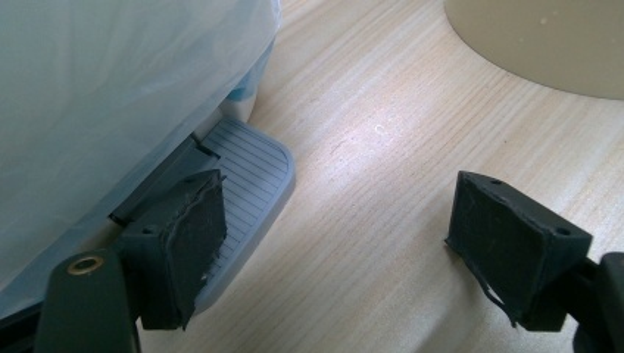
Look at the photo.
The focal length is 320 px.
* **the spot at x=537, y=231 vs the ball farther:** ball not visible
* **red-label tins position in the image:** not in this picture
